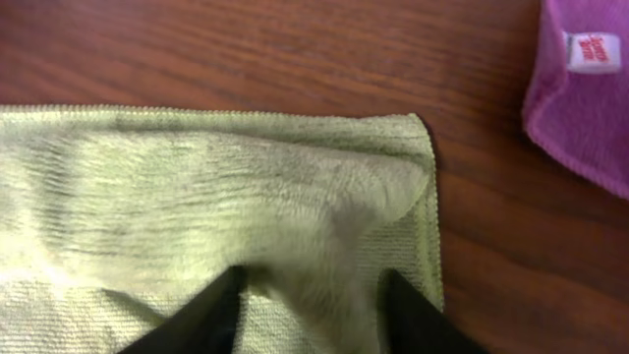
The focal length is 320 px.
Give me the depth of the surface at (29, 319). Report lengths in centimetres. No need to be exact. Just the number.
14

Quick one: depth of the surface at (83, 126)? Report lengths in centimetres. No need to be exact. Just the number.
16

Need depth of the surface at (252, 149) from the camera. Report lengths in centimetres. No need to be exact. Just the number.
14

